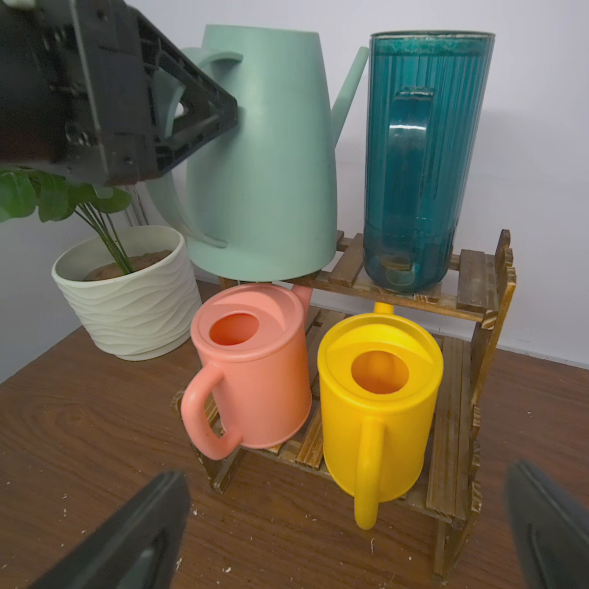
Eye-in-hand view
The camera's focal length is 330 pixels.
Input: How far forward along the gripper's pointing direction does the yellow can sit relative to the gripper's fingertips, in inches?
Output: 5.7 in.
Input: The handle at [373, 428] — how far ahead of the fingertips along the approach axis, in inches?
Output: 3.6 in.
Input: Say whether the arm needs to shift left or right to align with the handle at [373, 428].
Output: Right.
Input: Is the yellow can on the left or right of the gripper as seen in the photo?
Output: Right.
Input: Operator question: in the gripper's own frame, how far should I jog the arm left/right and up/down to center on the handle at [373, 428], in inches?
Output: Right by 0.9 in, down by 3.0 in.
